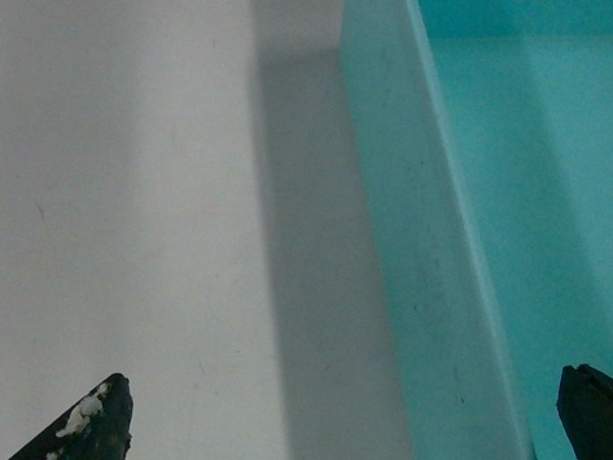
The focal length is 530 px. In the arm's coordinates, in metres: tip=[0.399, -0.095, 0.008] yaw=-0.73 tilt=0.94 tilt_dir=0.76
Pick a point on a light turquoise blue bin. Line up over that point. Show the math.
Light turquoise blue bin: at (529, 84)
Going straight down, the gripper lands at: (306, 439)
Error right in the image ~ 0.118 m
Error up in the image ~ 0.170 m
Image right, in the arm's axes = (cos(yaw), sin(yaw)) = (cos(-0.73), sin(-0.73)) = (0.745, -0.667)
Image up, in the arm's axes = (-sin(yaw), cos(yaw)) = (0.667, 0.745)
Move = error right * image right + error up * image up = 0.118 * (0.745, -0.667) + 0.170 * (0.667, 0.745) = (0.201, 0.048) m
Goal = tip + move = (0.399, -0.095) + (0.201, 0.048) = (0.600, -0.047) m
Length of the move = sqrt(0.201**2 + 0.048**2) = 0.207 m
Lined up before moving (within 0.02 m)? 0.207 >= 0.02, so no
